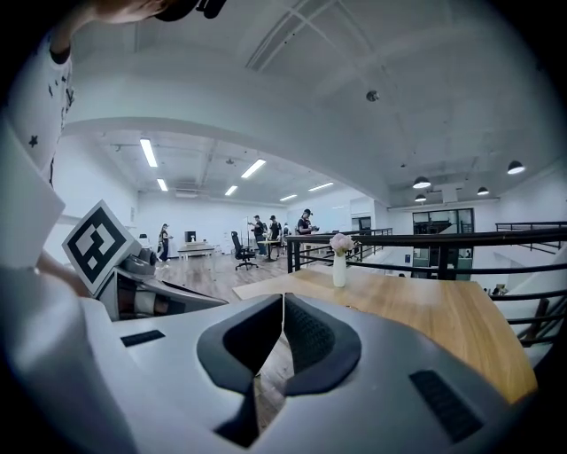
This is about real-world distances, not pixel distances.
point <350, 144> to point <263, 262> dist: 4.31 m
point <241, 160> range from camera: 3.89 m
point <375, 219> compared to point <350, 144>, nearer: Point <350, 144>
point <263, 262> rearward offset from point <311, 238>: 3.09 m
